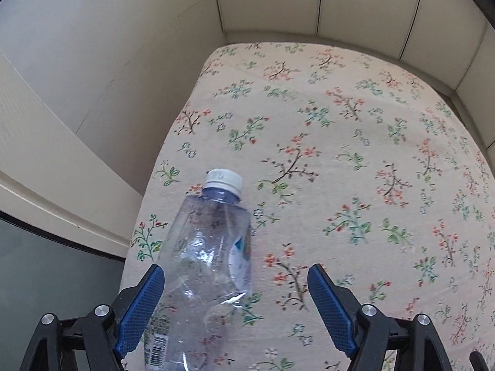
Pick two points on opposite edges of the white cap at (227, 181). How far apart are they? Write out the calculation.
Physical size ≈ 3.0 cm
Edges: (206, 176), (242, 186)
Size in pixels = sqrt((242 - 206)^2 + (186 - 176)^2) = 37 px
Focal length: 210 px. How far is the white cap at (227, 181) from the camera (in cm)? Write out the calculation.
Depth = focal length * physical size / size in pixels = 210 * 3.0 / 37 = 17.0 cm
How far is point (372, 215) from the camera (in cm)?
18.0
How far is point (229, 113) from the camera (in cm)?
23.5
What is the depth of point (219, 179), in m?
0.165
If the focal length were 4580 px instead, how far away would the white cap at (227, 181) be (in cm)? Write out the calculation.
Depth = focal length * physical size / size in pixels = 4580 * 3.0 / 37 = 371.4 cm
